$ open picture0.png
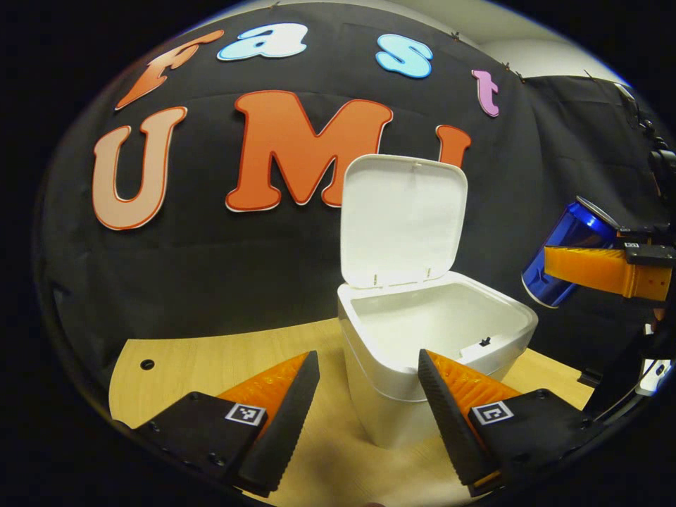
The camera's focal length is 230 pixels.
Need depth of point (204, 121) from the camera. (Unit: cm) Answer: 32.5 cm
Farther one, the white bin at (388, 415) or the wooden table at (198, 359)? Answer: The wooden table
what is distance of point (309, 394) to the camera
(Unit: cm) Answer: 11.0 cm
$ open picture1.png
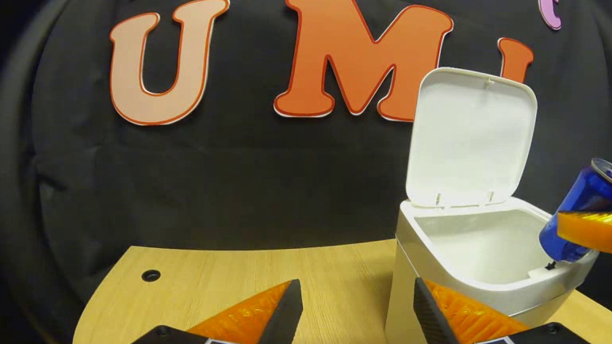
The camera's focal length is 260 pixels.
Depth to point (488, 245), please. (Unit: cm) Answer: 32.2 cm
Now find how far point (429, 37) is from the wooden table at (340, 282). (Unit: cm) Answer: 66.0 cm
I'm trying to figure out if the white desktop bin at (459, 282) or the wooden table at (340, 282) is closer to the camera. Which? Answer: The white desktop bin
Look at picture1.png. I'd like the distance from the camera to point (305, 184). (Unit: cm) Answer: 55.5 cm
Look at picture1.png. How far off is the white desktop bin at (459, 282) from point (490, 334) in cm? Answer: 9.6 cm
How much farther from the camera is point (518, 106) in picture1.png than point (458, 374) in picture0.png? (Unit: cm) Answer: 15.3 cm
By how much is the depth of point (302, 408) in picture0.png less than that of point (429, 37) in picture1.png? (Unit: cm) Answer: 33.8 cm
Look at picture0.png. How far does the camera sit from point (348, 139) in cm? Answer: 45.3 cm
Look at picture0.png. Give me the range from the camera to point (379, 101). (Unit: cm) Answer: 43.8 cm
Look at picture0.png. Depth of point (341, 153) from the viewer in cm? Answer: 46.3 cm
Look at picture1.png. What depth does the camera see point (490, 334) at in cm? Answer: 6.2 cm
